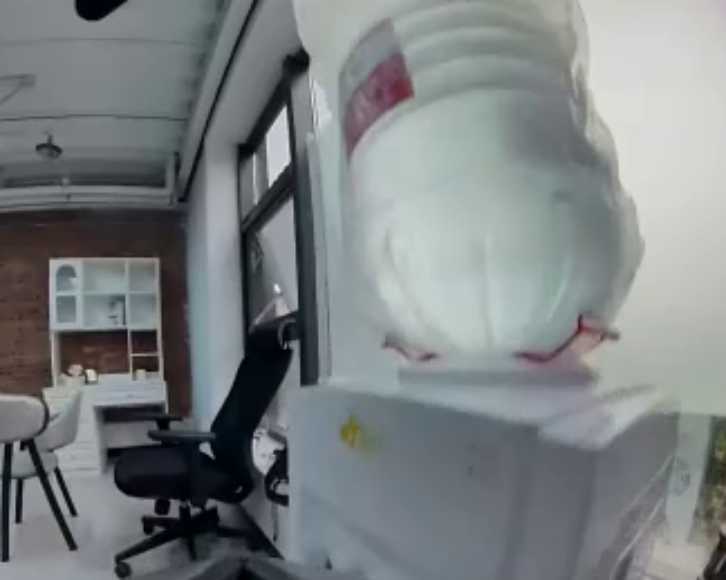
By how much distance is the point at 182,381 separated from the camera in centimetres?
279.0

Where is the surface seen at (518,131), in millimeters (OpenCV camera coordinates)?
(107, -108, 235)

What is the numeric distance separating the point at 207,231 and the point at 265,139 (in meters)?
0.804

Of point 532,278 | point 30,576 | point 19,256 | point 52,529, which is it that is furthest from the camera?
point 19,256

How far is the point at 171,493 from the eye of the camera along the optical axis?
2.905 feet

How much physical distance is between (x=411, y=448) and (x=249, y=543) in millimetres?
1477

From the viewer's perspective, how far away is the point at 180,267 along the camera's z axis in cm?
303.2

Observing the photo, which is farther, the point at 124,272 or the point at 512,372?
the point at 124,272

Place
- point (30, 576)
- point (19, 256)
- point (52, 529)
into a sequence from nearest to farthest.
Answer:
point (30, 576) < point (52, 529) < point (19, 256)

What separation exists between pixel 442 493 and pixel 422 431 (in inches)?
1.44

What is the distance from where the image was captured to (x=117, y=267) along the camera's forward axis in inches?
101.09

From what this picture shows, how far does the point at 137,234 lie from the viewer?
287.6 cm

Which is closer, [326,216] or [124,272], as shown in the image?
[326,216]

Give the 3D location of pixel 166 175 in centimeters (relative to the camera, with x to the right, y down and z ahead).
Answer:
(-172.5, -116.6, 283.6)

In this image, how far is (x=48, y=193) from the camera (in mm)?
2173

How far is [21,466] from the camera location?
2.694ft

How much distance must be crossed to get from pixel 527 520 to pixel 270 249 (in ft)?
7.680

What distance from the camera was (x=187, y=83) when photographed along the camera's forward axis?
83.96 inches

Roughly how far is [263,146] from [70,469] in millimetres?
2933

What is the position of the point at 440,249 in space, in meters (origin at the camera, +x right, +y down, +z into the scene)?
(0.058, -0.031, 0.271)

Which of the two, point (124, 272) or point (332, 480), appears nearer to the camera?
point (332, 480)

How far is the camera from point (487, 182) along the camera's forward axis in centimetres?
24.7

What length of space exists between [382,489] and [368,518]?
0.030 m
